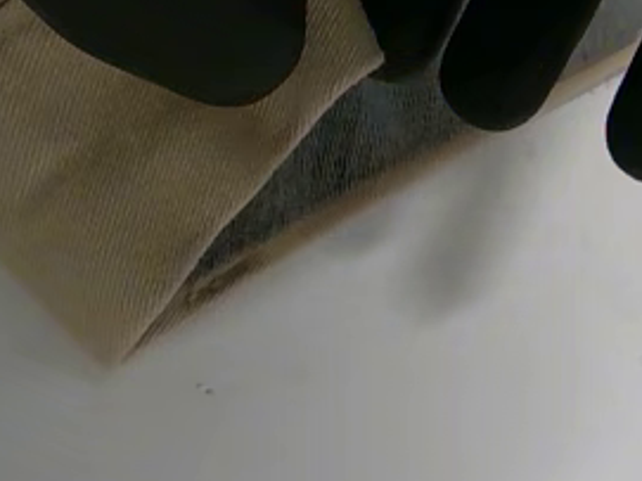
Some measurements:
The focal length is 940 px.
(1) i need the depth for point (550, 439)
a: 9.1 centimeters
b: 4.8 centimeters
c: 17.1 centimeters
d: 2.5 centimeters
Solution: c
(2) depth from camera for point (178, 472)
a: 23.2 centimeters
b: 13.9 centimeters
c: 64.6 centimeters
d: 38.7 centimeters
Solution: b
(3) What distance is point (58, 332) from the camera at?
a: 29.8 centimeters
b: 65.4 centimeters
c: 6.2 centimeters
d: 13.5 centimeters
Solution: d
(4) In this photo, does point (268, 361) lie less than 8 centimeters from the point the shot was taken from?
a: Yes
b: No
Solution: b
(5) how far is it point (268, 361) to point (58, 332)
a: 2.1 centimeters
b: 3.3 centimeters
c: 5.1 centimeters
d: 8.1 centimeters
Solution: b
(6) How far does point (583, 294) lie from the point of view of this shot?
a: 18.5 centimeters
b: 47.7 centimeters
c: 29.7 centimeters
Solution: a
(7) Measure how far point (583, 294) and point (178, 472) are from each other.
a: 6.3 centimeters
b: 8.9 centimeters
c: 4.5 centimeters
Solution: b
